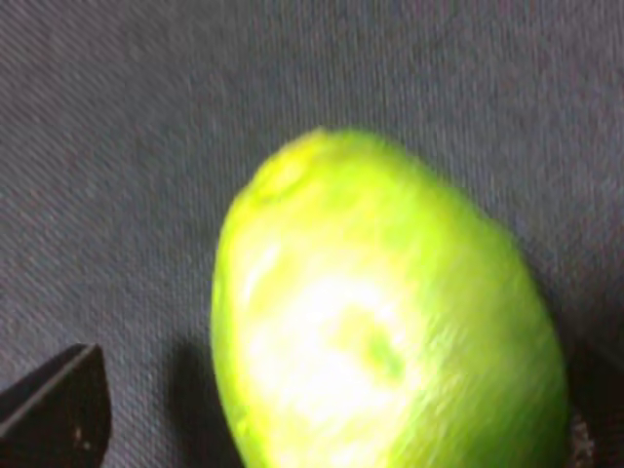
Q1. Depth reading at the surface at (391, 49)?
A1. 15.0cm

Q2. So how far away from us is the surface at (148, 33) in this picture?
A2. 15.4cm

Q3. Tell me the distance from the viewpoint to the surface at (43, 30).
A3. 15.6cm

